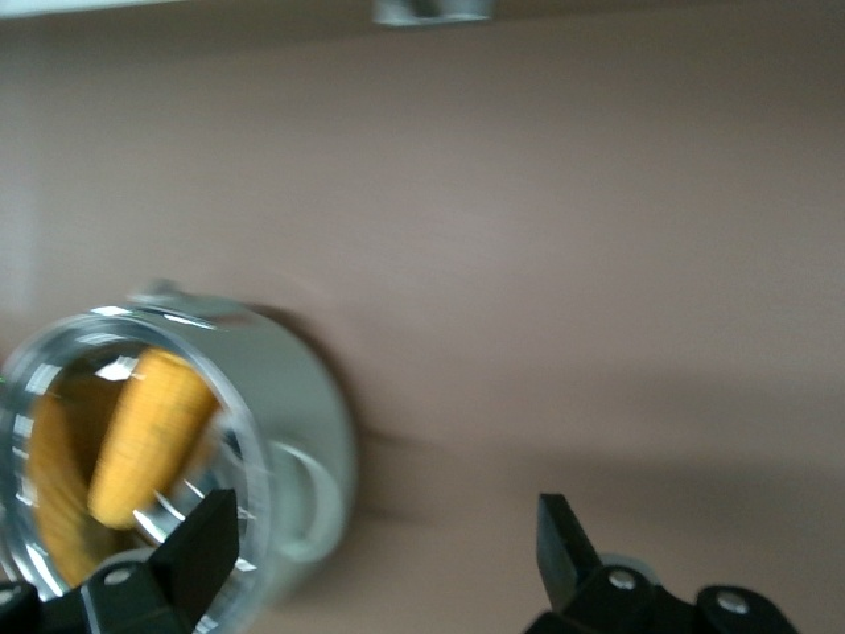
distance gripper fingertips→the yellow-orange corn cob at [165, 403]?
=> 28.2 cm
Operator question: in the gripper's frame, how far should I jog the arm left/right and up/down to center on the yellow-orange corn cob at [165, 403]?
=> left 18.1 cm, down 2.8 cm
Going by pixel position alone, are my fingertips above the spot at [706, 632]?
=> yes
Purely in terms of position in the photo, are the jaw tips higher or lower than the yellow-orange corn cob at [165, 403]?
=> lower
